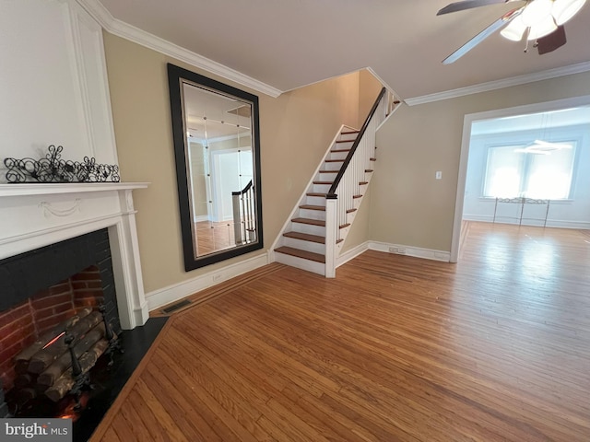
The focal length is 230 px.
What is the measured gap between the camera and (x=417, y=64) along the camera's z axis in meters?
2.62

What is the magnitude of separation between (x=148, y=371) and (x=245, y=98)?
297 centimetres

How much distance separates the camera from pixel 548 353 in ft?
5.72

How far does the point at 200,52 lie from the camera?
2324 mm

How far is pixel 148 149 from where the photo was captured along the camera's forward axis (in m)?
2.18

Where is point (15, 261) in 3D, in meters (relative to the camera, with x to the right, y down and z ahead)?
(-1.37, 0.20, 1.13)

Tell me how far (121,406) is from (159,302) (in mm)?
1149

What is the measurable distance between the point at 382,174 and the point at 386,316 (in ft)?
9.09

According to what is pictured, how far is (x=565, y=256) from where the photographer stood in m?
3.91

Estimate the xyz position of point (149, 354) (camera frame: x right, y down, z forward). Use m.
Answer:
(-1.10, 1.01, 1.76)

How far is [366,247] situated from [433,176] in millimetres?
1661

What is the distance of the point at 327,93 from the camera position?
4.46 metres

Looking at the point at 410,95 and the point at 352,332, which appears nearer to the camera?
the point at 352,332

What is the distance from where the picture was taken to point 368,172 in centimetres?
425

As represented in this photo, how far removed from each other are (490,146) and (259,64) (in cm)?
765

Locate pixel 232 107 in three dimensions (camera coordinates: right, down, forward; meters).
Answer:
(-0.78, -1.42, 2.90)

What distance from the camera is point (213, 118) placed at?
273cm

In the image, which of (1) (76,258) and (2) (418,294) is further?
(2) (418,294)

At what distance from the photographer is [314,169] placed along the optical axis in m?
4.34

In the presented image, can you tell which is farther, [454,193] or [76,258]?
[454,193]

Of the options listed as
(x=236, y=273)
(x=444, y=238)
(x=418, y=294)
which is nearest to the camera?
(x=418, y=294)

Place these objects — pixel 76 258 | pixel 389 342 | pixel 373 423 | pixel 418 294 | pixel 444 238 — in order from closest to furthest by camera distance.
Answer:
pixel 373 423 < pixel 76 258 < pixel 389 342 < pixel 418 294 < pixel 444 238

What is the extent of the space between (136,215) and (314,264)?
7.25 ft
